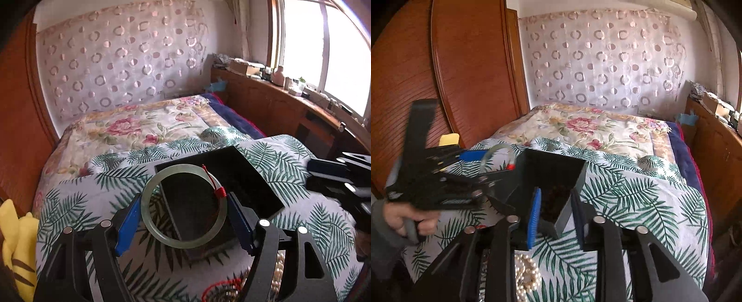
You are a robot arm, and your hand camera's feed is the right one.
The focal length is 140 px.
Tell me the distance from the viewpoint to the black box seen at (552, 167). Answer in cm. Approximately 26.9 centimeters.
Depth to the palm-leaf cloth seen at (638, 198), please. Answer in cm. Looks like 22.3 centimeters.
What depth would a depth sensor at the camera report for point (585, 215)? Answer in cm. 8.4 centimeters, roughly.
